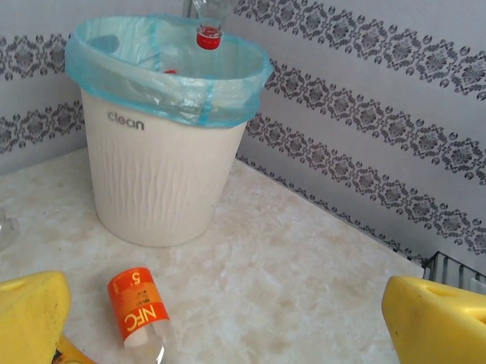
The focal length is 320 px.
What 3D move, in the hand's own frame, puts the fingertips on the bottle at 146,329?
left 9.2 cm, down 24.9 cm and forward 17.7 cm

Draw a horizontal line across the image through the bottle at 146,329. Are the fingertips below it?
no

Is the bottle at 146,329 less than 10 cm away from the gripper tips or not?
no

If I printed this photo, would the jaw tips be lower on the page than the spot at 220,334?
no

